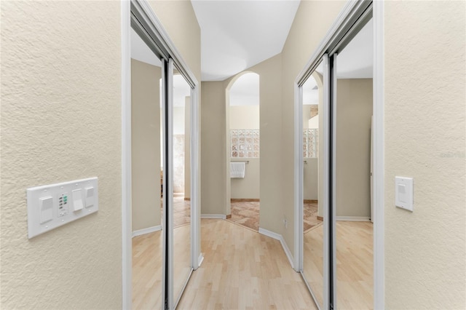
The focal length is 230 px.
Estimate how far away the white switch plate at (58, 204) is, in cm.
59.4
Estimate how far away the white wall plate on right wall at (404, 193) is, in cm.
75.3
